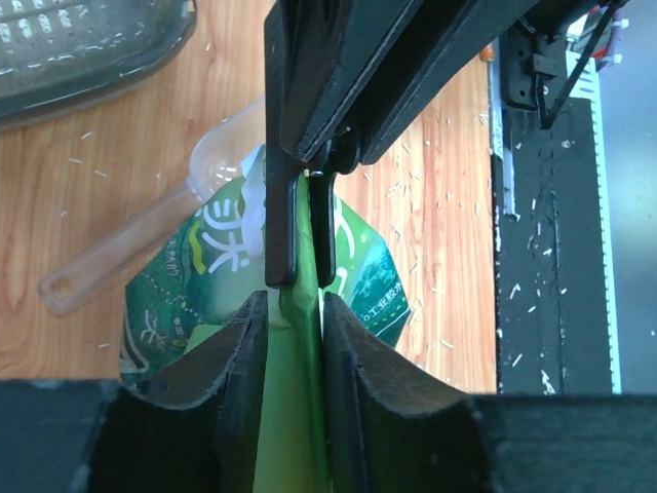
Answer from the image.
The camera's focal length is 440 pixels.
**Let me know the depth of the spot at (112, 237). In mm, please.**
261 millimeters

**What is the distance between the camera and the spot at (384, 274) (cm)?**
20 centimeters

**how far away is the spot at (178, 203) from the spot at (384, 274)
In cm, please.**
14 centimeters

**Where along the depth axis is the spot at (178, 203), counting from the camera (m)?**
0.27 meters

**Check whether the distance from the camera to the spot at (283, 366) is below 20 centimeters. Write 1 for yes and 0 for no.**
1

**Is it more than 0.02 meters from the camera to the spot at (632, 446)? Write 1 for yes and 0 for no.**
1

